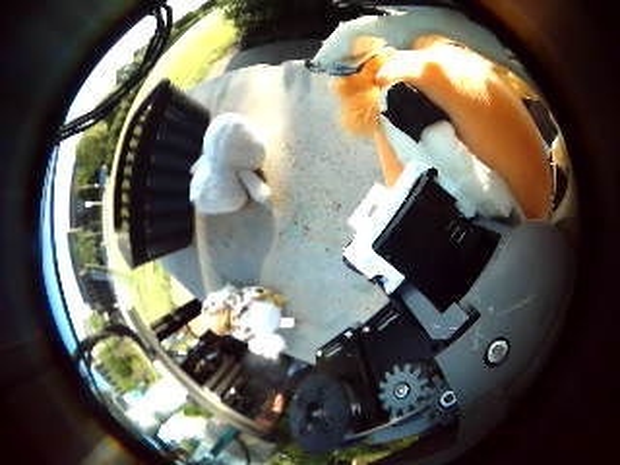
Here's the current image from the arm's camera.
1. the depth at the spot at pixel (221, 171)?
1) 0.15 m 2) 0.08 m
1)
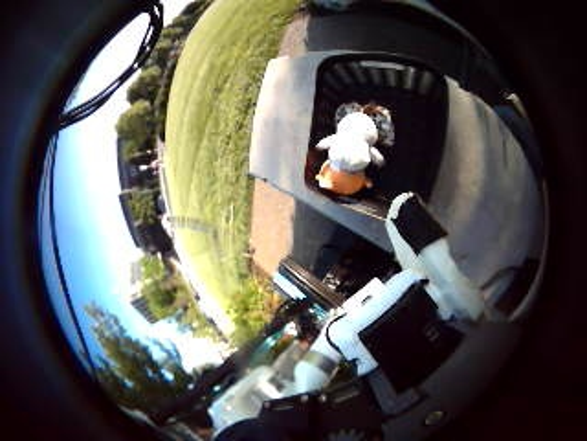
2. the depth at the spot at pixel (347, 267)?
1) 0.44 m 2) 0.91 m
1)
